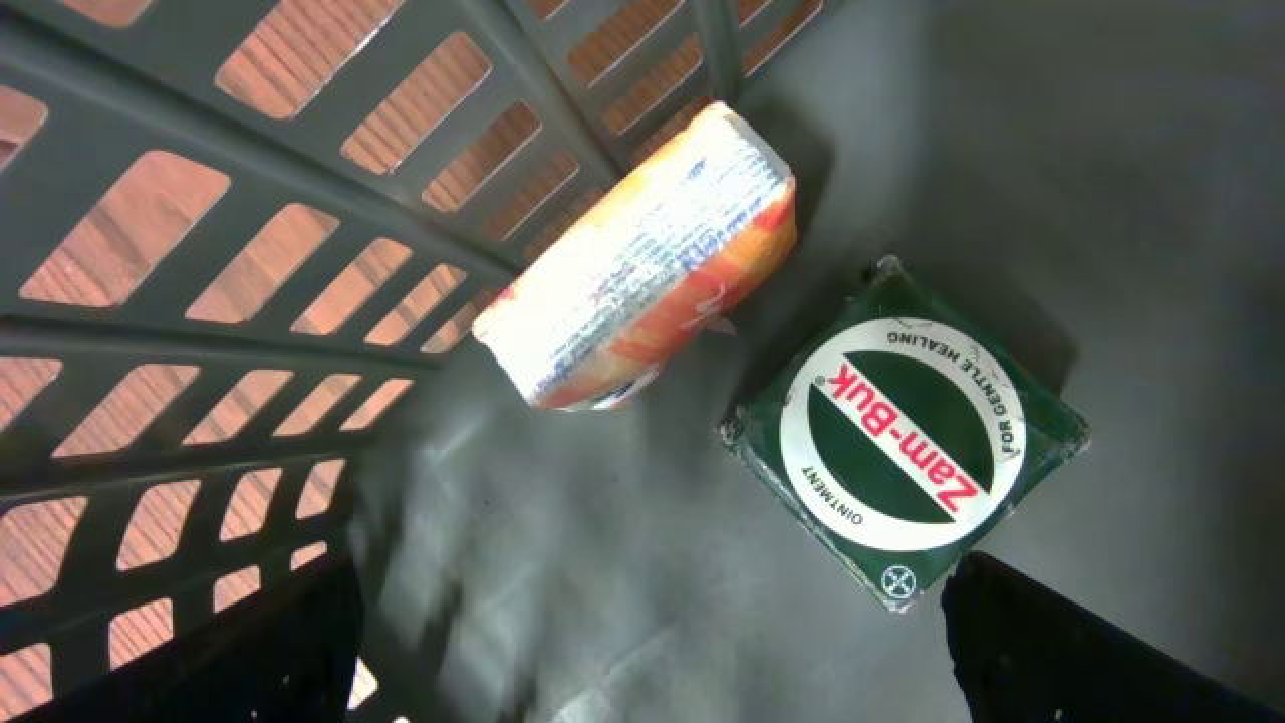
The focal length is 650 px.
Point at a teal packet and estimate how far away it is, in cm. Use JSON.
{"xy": [904, 432], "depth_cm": 15.5}
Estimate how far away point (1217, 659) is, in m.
0.165
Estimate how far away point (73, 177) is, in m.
0.072
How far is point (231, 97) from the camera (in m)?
0.078
